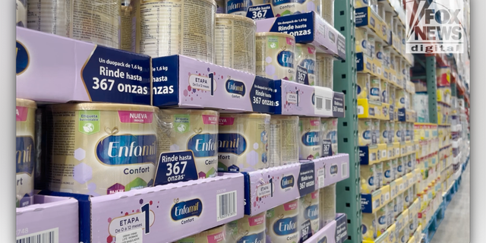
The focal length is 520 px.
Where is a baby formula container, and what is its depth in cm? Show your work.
Pixel: (101, 147)
Endpoints: (48, 151), (156, 143)
Size in the image = sqrt((156 - 48)^2 + (151 - 143)^2) = 108 px
Actual size: about 15.5 cm
Depth = focal length * actual size / size in the image = 520 * 15.5 / 108 = 74.6 cm
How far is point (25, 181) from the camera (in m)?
0.66
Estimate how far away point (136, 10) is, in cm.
89.0
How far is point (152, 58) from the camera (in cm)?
84.5
